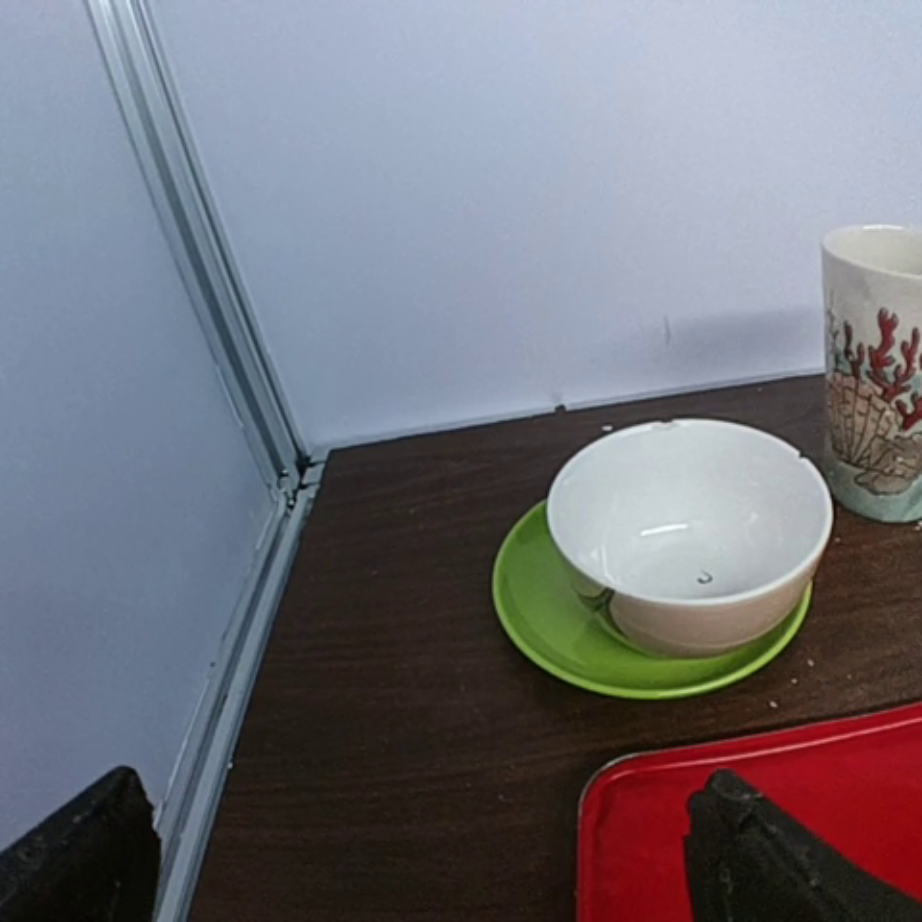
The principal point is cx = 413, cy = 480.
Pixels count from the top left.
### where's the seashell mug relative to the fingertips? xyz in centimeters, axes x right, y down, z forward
21.1, -12.6, 12.0

